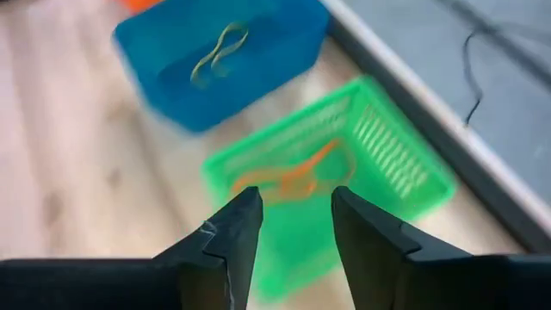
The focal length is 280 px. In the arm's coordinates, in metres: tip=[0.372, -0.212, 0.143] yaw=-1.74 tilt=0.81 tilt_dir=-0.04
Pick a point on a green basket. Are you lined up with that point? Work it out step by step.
Green basket: pixel (402, 179)
Spot straight below the gripper: (309, 245)
Offset right in the picture ≈ 0.079 m
Offset up in the picture ≈ 0.049 m
Picture right, in the arm's axes = (cos(yaw), sin(yaw)) = (cos(-1.74), sin(-1.74)) = (-0.168, -0.986)
Picture up, in the arm's axes = (-sin(yaw), cos(yaw)) = (0.986, -0.168)
Move = offset right × picture right + offset up × picture up = 0.079 × (-0.168, -0.986) + 0.049 × (0.986, -0.168) = (0.035, -0.086) m
Target = tip + move = (0.372, -0.212) + (0.035, -0.086) = (0.407, -0.298) m
Distance to move = √(0.035² + (-0.086)²) = 0.093 m
Lined up (within 0.02 m)? 0.093 ≥ 0.02, so no
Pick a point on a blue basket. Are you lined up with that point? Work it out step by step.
Blue basket: pixel (169, 35)
Spot straight below the gripper: (309, 245)
Offset right in the picture ≈ -0.144 m
Offset up in the picture ≈ 0.218 m
Picture right, in the arm's axes = (cos(yaw), sin(yaw)) = (cos(-1.74), sin(-1.74)) = (-0.168, -0.986)
Picture up, in the arm's axes = (-sin(yaw), cos(yaw)) = (0.986, -0.168)
Move = offset right × picture right + offset up × picture up = -0.144 × (-0.168, -0.986) + 0.218 × (0.986, -0.168) = (0.239, 0.105) m
Target = tip + move = (0.372, -0.212) + (0.239, 0.105) = (0.611, -0.107) m
Distance to move = √(0.239² + 0.105²) = 0.261 m
Lined up (within 0.02 m)? 0.261 ≥ 0.02, so no
